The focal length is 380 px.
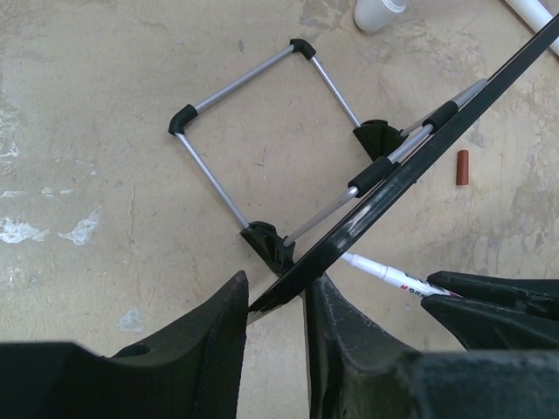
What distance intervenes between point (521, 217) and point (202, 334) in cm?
50.6

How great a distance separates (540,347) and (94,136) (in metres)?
0.30

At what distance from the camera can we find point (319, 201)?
335mm

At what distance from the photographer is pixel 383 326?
35.4 centimetres

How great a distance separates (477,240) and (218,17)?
14.10 inches

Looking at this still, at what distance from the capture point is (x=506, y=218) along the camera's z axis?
449 mm

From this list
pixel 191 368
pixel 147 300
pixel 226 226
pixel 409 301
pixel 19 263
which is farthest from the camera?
pixel 409 301

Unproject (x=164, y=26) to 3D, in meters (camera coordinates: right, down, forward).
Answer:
(-0.088, -0.141, 0.293)

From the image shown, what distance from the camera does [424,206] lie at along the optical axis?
392mm

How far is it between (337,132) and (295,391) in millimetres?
232

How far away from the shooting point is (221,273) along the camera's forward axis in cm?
29.2

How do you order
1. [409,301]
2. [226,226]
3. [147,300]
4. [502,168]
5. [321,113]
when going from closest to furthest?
1. [147,300]
2. [226,226]
3. [321,113]
4. [409,301]
5. [502,168]

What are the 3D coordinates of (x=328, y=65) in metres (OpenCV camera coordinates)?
(0.048, -0.137, 0.356)

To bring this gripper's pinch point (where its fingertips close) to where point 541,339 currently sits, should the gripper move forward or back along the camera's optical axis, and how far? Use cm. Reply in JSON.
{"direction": "forward", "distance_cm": 2.7}

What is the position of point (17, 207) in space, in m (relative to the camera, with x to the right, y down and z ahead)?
(-0.163, -0.001, 0.242)

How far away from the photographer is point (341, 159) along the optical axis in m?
0.35

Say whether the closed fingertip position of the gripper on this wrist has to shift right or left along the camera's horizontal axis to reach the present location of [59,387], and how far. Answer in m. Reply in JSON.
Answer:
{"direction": "left", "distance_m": 0.020}

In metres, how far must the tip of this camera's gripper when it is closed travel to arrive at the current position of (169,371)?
0.10

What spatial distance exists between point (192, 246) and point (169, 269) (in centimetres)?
2.3

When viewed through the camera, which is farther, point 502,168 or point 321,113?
point 502,168

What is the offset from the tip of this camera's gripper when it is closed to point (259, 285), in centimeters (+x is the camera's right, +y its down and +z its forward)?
(-1.7, 3.6, 15.5)

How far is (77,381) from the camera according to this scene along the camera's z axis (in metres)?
0.04

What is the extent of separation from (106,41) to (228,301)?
25.0 centimetres

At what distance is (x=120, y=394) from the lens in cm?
4.4

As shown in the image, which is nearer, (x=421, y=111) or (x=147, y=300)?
(x=147, y=300)

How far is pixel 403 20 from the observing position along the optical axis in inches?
15.99

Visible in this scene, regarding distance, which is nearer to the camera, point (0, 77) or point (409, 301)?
point (0, 77)
